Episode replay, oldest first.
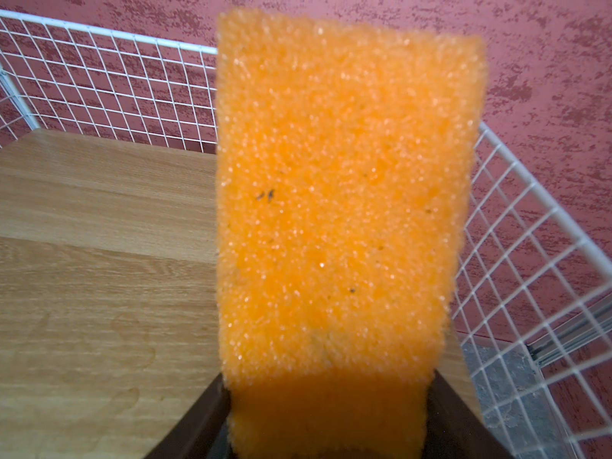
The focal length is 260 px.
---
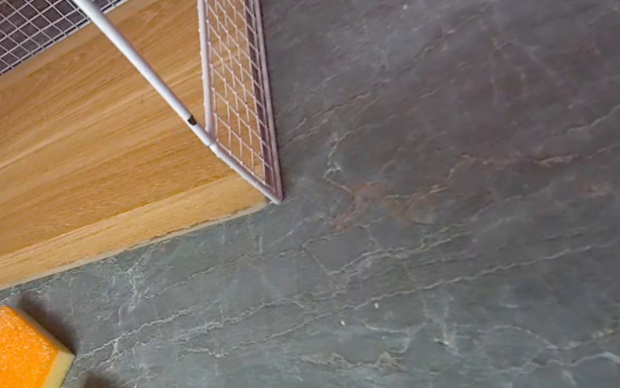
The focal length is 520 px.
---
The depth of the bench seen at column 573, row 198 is 261 mm.
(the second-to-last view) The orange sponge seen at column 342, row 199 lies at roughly 61 mm from the camera.
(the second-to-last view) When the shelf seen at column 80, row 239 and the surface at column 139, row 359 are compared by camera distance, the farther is the shelf seen at column 80, row 239.
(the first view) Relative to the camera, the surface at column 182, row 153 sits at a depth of 202 mm.
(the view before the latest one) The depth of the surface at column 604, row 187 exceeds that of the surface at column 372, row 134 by 241 mm.
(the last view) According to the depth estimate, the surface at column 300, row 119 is 320 mm from the camera.
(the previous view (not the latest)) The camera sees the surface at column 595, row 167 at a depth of 284 mm.
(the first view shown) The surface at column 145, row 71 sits 308 mm from the camera.
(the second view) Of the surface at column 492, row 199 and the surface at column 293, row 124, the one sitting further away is the surface at column 293, row 124.
